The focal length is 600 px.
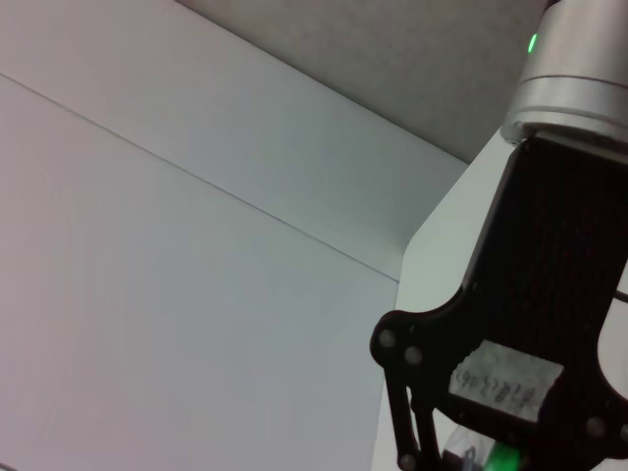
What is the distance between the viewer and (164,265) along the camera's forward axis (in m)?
0.690

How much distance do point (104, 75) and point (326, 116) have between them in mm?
364

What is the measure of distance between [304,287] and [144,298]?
0.203 m

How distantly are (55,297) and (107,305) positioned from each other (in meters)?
0.051

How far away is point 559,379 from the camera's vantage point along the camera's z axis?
0.187 metres

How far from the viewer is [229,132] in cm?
89.7

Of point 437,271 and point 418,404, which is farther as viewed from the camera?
point 437,271

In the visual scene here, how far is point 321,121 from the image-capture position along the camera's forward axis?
1016mm

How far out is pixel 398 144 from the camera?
106.6cm

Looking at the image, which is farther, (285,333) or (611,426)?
(285,333)

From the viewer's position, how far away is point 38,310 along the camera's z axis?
59.6 cm

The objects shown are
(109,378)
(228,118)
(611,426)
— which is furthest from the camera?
(228,118)

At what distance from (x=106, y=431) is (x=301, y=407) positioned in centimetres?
20.2

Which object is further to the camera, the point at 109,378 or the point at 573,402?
the point at 109,378

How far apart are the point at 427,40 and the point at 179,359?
664 millimetres

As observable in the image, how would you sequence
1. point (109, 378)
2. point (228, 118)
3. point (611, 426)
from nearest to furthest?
1. point (611, 426)
2. point (109, 378)
3. point (228, 118)

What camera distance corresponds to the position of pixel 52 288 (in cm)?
61.7

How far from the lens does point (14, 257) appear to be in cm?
62.2

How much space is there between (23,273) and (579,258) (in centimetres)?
56.9

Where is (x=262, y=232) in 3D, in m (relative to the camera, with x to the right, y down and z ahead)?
(-0.059, -0.008, 0.789)

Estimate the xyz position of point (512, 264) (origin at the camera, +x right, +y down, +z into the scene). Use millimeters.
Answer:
(65, 8, 192)

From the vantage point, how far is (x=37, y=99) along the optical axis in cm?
77.8

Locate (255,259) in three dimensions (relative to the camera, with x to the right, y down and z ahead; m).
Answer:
(-0.065, 0.027, 0.754)
